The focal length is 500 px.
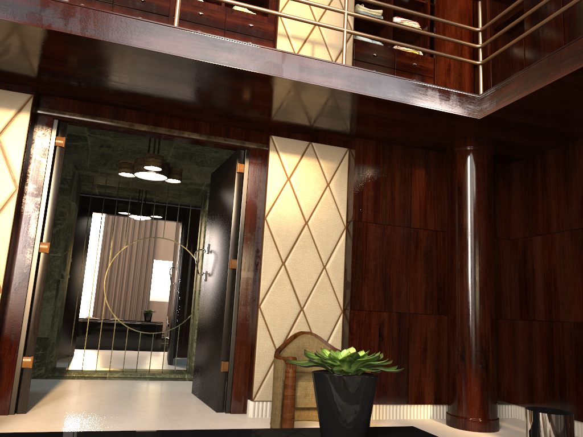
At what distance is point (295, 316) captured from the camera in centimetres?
336

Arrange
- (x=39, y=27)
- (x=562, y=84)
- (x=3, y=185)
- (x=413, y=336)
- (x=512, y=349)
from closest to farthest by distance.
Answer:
1. (x=39, y=27)
2. (x=562, y=84)
3. (x=3, y=185)
4. (x=413, y=336)
5. (x=512, y=349)

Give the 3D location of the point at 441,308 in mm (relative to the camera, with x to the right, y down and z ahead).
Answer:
(1077, 643, 3623)

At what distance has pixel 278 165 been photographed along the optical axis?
3.49 metres

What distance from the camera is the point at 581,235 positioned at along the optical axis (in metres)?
3.31

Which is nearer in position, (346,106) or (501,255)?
(346,106)

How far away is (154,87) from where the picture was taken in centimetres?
299

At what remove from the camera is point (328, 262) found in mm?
3505

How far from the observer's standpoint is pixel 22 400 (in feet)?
9.60

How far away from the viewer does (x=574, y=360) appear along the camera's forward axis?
325 cm

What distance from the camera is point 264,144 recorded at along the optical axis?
11.8 ft

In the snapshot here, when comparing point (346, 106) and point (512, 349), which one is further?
point (512, 349)

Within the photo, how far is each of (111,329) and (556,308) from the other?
12.3ft

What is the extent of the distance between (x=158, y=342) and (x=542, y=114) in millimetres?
3806

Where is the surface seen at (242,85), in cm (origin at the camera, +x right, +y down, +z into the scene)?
(-28, -76, 290)

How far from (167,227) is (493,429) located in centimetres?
339

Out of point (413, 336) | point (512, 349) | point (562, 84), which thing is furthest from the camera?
point (512, 349)

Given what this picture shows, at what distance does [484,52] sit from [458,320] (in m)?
2.23

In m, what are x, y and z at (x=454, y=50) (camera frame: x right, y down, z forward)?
(1.36, -1.40, 4.21)

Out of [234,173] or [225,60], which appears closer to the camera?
[225,60]

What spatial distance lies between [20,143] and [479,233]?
2.93m

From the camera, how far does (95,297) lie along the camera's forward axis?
475 centimetres

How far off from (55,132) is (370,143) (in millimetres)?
2112
